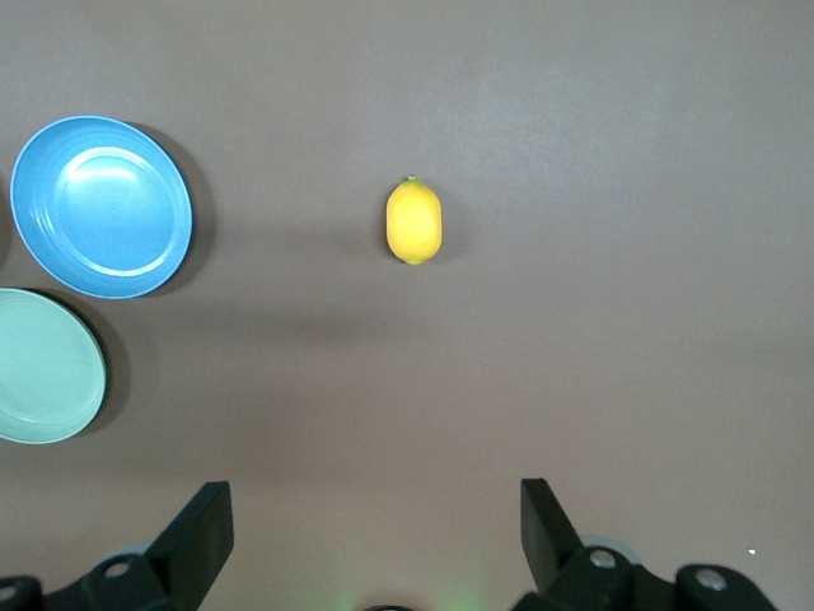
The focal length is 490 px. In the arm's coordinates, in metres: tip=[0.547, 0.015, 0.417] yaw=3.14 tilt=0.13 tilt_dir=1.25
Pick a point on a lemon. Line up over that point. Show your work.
Lemon: at (413, 206)
Spot straight below the gripper: (411, 272)
Gap right in the picture ≈ 0.005 m
Gap up in the picture ≈ 0.077 m
Picture right, in the arm's axes = (cos(yaw), sin(yaw)) = (cos(3.14), sin(3.14)) = (-1.000, 0.002)
Picture up, in the arm's axes = (-sin(yaw), cos(yaw)) = (-0.002, -1.000)
Move = gap right × picture right + gap up × picture up = 0.005 × (-1.000, 0.002) + 0.077 × (-0.002, -1.000) = (-0.005, -0.077) m
New position = tip + move = (0.547, 0.015) + (-0.005, -0.077) = (0.542, -0.062) m
Length of the move = √((-0.005)² + (-0.077)²) = 0.077 m
Lined up to begin with (within 0.02 m)? 0.077 ≥ 0.02, so no
